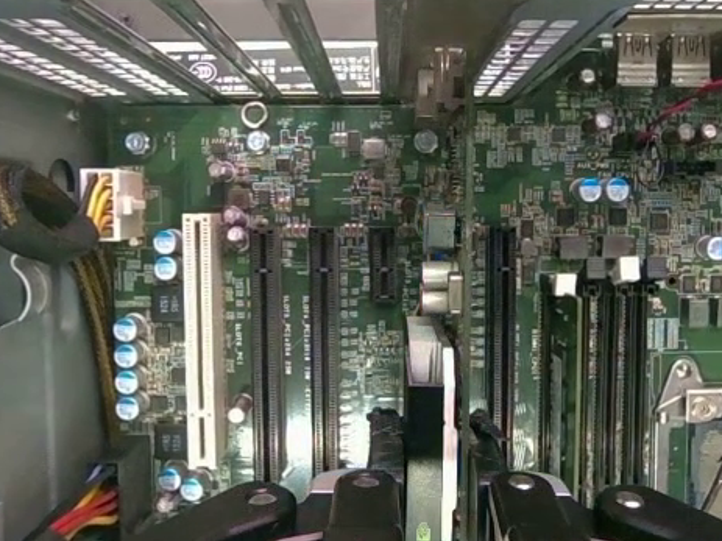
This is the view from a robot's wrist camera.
Operator: I'd like the distance from the camera to point 488,364.
A. 9 in
B. 17 in
C. 4 in
Robot: A
Operator: Point 559,335 closer than point 166,72?
A. No
B. Yes
Robot: A
Operator: Give me the depth of point 555,438.
A. 4 in
B. 33 in
C. 9 in
D. 17 in
Robot: C
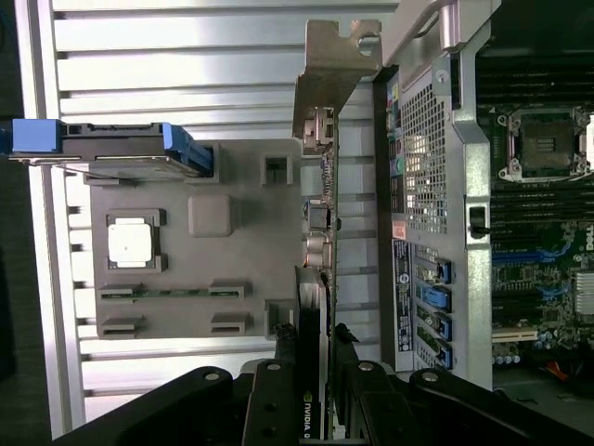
Operator: I'd like the distance from the camera to point 432,174.
A. 4 in
B. 11 in
C. 6 in
Robot: B
Operator: Point 225,205 closer than point 26,286?
A. No
B. Yes
Robot: B
Operator: Give me the depth of point 88,129.
A. 17 in
B. 5 in
C. 31 in
D. 9 in
Robot: D
